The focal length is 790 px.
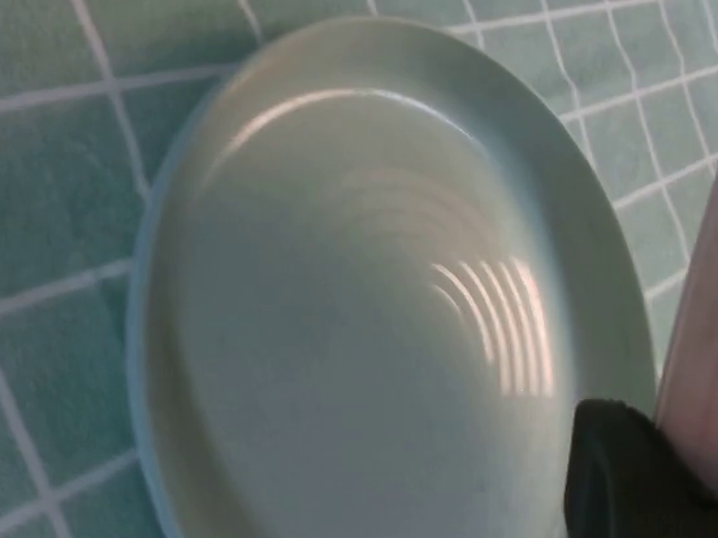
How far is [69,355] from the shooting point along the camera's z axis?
0.568ft

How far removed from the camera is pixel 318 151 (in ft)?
0.76

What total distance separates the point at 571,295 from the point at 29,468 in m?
0.19

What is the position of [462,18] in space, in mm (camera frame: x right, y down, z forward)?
(37, -89, 285)

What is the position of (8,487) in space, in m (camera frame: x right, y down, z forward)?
(-0.071, 0.045, 0.160)

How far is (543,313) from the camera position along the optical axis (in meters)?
0.28

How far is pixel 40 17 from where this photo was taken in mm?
187

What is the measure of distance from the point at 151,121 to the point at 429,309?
10.2 centimetres

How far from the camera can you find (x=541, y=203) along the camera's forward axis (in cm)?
28.3

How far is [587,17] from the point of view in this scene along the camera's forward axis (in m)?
0.34

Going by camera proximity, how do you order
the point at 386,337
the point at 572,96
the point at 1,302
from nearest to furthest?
the point at 1,302, the point at 386,337, the point at 572,96

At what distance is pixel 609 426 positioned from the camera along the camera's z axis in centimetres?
10.4

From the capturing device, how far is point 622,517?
0.266 ft

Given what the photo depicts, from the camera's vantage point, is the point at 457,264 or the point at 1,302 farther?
the point at 457,264

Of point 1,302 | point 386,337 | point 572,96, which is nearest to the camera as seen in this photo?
point 1,302

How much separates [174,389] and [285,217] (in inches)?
2.29

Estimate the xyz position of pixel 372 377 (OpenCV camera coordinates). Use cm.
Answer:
(0.4, 3.2, 22.8)

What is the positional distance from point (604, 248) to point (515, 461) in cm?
8.7

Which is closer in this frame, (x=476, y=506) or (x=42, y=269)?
(x=42, y=269)

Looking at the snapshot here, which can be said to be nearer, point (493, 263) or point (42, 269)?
point (42, 269)

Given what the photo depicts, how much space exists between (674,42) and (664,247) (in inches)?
4.37

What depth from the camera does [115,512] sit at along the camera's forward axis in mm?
171

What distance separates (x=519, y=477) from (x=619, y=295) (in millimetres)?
80
